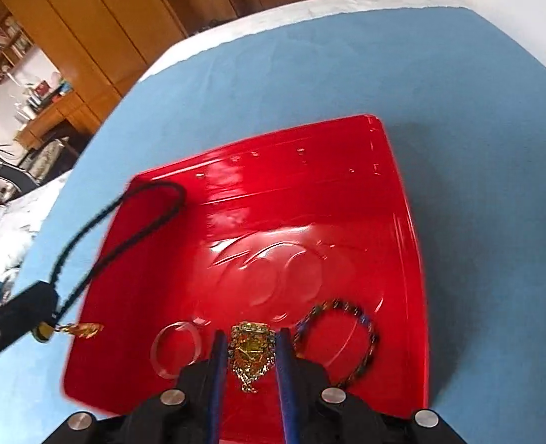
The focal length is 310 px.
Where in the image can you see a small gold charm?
[82, 330]

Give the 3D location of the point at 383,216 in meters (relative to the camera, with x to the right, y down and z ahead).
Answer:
(0.092, -0.006, 0.248)

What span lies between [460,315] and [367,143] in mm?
154

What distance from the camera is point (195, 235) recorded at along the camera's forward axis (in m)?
0.311

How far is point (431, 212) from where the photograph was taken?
0.238m

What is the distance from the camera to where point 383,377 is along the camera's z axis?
17.2 cm

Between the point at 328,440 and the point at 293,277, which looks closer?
the point at 328,440

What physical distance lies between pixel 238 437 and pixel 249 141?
0.232 m

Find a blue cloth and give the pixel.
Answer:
(501,168)

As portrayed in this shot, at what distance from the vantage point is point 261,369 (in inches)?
4.39

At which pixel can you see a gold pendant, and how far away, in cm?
(251,351), 11.6 cm

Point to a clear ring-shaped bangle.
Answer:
[175, 351]

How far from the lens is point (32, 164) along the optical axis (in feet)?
6.075

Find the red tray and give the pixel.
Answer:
(406, 239)

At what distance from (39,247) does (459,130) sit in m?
0.675

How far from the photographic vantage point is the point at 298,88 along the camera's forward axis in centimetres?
43.2

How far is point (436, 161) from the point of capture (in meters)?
0.268

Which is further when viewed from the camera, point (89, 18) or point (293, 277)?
point (89, 18)

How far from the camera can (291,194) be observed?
0.297m

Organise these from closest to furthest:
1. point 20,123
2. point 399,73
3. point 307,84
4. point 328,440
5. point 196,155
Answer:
point 328,440 → point 196,155 → point 399,73 → point 307,84 → point 20,123

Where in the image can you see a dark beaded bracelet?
(339, 344)

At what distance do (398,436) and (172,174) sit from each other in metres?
0.289

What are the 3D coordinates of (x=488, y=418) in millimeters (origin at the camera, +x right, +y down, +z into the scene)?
(142, 118, 130)
